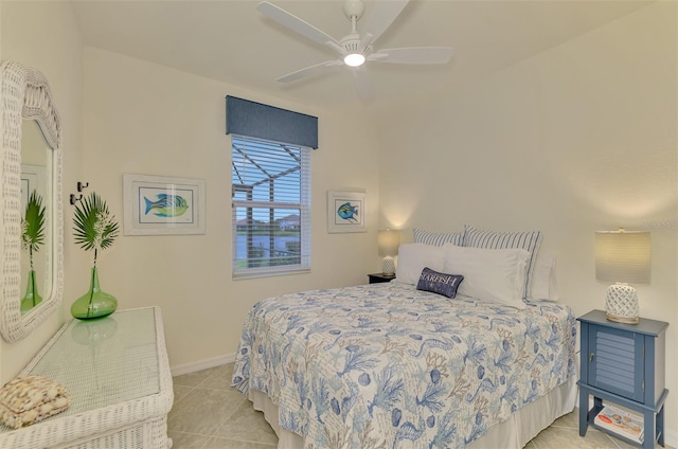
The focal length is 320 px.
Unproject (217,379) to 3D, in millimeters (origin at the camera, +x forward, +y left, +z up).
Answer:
(2750, 1042, -1333)

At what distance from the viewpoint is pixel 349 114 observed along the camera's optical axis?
3.94 meters

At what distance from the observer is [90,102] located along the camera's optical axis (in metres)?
2.50

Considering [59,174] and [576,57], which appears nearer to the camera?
[59,174]

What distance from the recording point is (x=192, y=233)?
292 centimetres

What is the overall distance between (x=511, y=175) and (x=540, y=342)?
1.46 m

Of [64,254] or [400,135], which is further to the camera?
[400,135]

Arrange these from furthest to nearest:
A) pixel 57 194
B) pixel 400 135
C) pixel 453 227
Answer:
pixel 400 135, pixel 453 227, pixel 57 194

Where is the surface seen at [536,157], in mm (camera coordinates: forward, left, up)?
(2631, -1623, 553)

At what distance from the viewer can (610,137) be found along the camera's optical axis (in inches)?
87.4

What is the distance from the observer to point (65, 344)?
1.42m

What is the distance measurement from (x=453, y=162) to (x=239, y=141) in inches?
86.2

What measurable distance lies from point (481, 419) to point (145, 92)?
131 inches

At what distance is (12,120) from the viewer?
37.9 inches

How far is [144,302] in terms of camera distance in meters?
2.71

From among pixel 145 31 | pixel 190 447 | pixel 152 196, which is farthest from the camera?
pixel 152 196

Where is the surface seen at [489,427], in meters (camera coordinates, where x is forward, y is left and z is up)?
(1.62, -0.76, -1.03)

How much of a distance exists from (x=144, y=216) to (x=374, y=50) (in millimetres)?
2304

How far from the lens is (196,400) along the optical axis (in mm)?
2408

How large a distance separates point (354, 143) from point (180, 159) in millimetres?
2038

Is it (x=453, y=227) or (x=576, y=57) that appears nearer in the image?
(x=576, y=57)

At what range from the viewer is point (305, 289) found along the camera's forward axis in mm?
3596

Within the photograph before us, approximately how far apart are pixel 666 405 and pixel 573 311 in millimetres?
676
